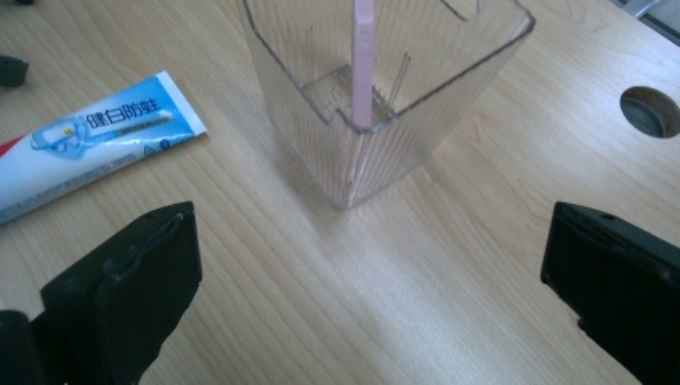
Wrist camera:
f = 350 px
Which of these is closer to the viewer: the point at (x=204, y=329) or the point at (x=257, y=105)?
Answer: Closer: the point at (x=204, y=329)
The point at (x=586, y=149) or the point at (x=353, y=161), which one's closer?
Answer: It's the point at (x=353, y=161).
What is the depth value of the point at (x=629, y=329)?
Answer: 6.4 cm.
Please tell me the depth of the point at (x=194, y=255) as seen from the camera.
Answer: 8.1 cm.
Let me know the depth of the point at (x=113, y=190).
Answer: Around 22.3 cm.
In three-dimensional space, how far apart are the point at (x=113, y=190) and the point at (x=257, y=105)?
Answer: They're about 11.1 cm apart.
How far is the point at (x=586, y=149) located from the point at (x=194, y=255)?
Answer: Somewhere around 28.5 cm.
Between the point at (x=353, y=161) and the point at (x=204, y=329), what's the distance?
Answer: Roughly 13.1 cm.
